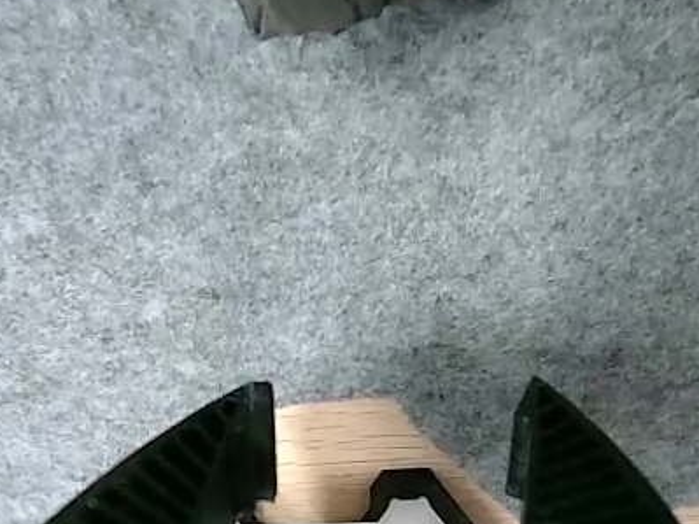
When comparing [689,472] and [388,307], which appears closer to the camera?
[388,307]

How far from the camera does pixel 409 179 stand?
181 millimetres

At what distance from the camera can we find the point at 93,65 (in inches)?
6.50

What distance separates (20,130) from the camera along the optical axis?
0.171m

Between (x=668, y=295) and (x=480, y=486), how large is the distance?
73 mm

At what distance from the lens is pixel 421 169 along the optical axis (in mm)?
180

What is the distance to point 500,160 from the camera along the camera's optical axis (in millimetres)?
180

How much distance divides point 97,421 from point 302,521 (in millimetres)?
67

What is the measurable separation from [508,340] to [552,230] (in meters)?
0.031

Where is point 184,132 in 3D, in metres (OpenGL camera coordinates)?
(-0.036, 0.028, -0.173)

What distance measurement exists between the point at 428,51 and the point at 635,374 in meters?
0.101

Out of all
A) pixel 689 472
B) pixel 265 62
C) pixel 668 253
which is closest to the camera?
pixel 265 62

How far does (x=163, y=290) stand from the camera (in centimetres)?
19.1

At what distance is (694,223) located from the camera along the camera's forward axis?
0.189m

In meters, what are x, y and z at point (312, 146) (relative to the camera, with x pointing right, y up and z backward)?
(-0.008, 0.026, -0.176)

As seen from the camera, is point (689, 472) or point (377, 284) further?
point (689, 472)

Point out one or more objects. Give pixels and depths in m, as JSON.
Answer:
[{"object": "wooden base plate", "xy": [342, 437], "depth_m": 0.216}]

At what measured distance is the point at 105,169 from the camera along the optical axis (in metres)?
0.176
